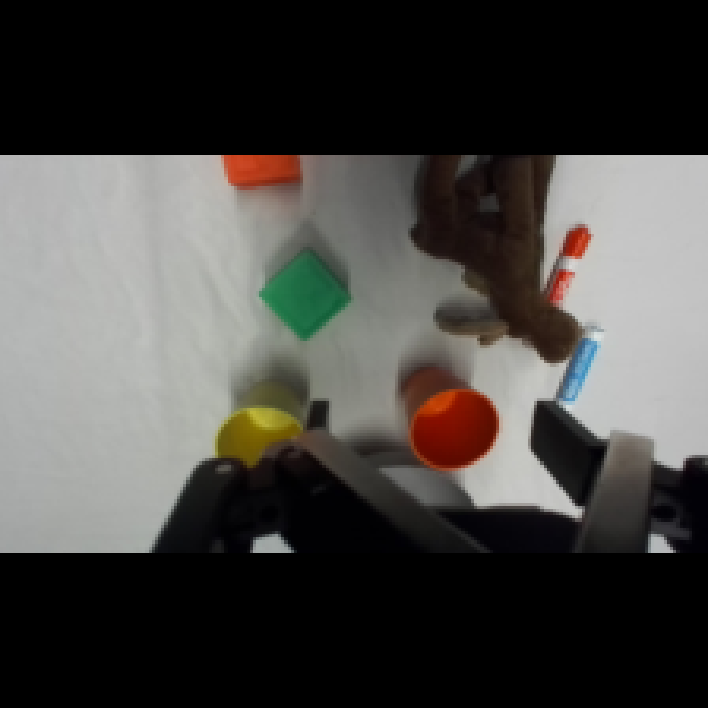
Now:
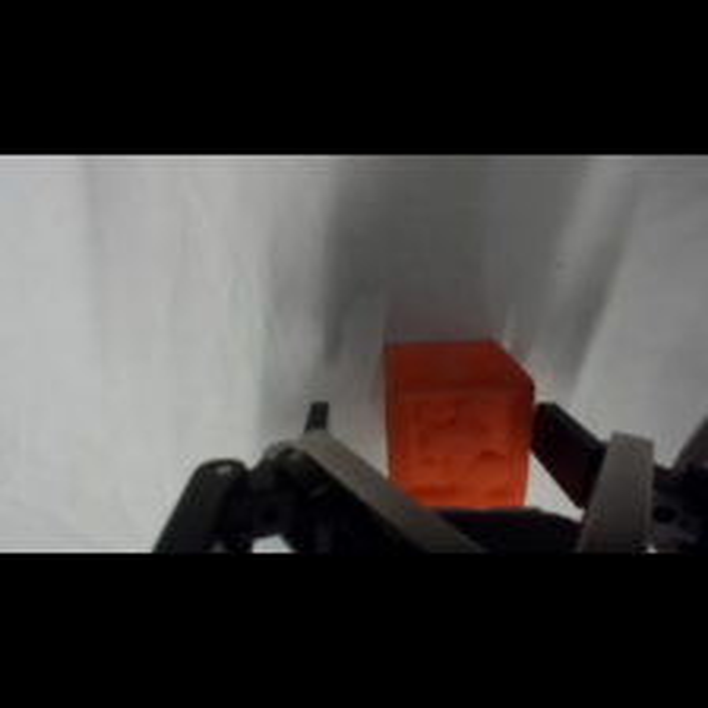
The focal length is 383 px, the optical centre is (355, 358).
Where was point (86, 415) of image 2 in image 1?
[41, 193]
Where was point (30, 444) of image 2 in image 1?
[2, 221]
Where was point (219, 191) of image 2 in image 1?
out of view
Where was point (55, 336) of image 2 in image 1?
out of view
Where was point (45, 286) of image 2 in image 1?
out of view
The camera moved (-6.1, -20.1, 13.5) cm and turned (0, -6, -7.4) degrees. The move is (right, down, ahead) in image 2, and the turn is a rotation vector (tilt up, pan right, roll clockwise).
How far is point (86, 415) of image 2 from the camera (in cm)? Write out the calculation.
Same point in image 1: (41, 193)
Lens distortion: small
With the camera's turn undone = (41, 193) rotated by (0, 6, 7.4) degrees = (124, 171)
Shift in y = 171 - 415 = -244 px
Pixels from centre = 171 - 358 = -187 px
Depth = (focal length * move down - pixels from centre * move ahead) / shift = (383 * (-20.1) - (-187) * 13.5) / (-244) = (-7698.3 - (-2524.5)) / (-244) = -5173.8 / (-244) = 21.2 cm
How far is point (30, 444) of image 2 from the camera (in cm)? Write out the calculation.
Same point in image 1: (2, 221)
Lens distortion: small
With the camera's turn undone = (2, 221) rotated by (0, 6, 7.4) degrees = (88, 194)
Shift in y = 194 - 444 = -250 px
Pixels from centre = 194 - 358 = -164 px
Depth = (focal length * move down - pixels from centre * move ahead) / shift = (383 * (-20.1) - (-164) * 13.5) / (-250) = (-7698.3 - (-2214)) / (-250) = -5484.3 / (-250) = 21.9 cm
